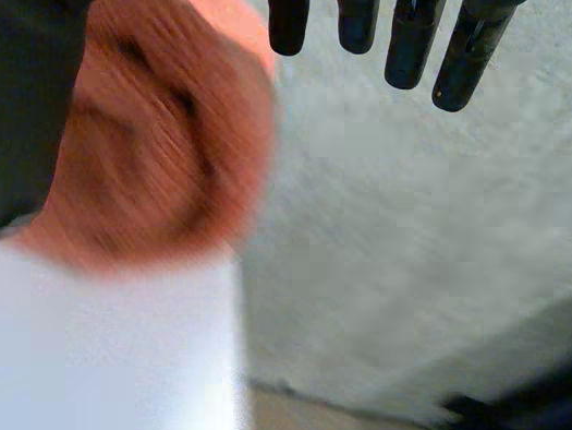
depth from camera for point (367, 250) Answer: I'd estimate 30.6 in.
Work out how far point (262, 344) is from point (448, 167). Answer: ~20.6 in
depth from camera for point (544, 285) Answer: That's 35.3 in.
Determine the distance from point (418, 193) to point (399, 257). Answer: Around 5.8 in, point to point.
